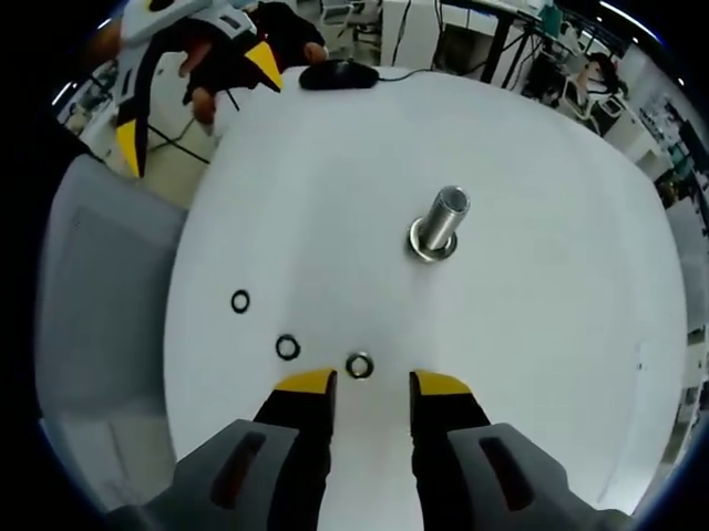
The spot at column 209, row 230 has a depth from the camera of 18.7 centimetres.
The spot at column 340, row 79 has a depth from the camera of 23.2 centimetres.
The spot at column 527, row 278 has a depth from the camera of 16.7 centimetres.
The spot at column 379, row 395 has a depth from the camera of 14.5 centimetres.
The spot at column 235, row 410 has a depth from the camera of 13.9 centimetres.
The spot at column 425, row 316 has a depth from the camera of 16.1 centimetres.
